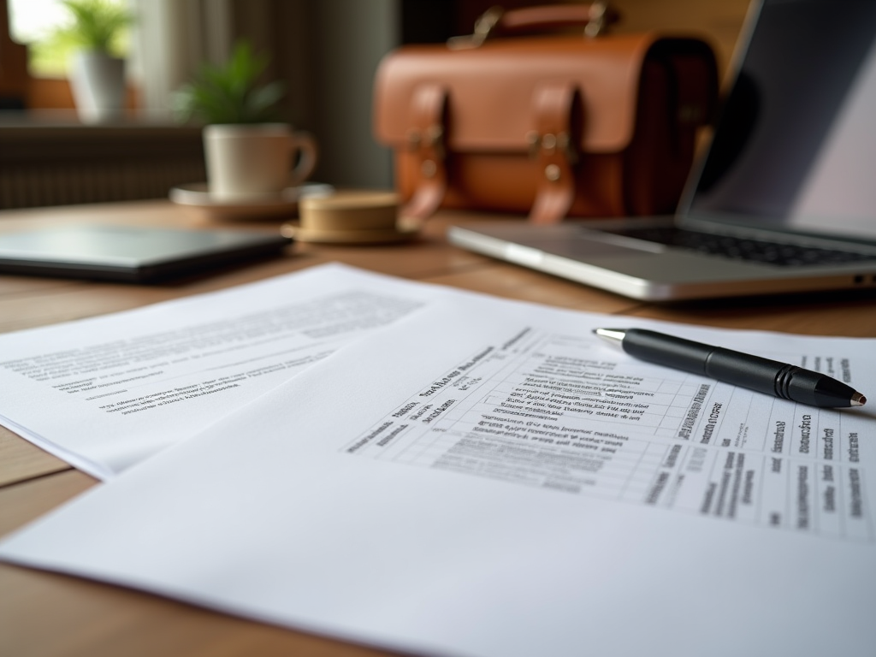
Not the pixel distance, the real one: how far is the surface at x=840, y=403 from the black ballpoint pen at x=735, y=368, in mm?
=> Around 54 millimetres.
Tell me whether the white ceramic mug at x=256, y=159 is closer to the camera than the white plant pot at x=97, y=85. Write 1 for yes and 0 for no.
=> 1
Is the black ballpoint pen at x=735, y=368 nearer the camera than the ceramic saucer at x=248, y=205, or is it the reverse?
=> The black ballpoint pen.
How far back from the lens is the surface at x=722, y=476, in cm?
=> Around 55.8 centimetres.
